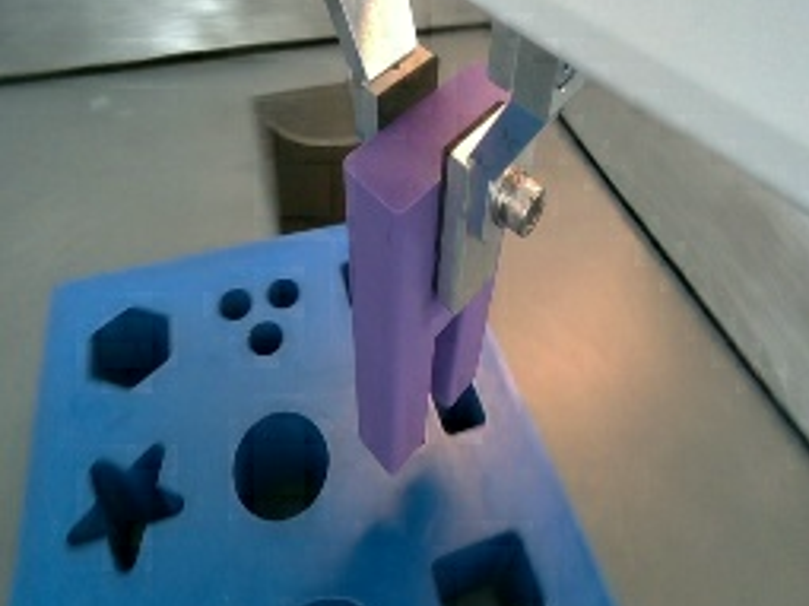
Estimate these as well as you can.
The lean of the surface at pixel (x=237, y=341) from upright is 89 degrees.
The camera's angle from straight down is 46 degrees.
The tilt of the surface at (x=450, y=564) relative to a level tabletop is 89 degrees.
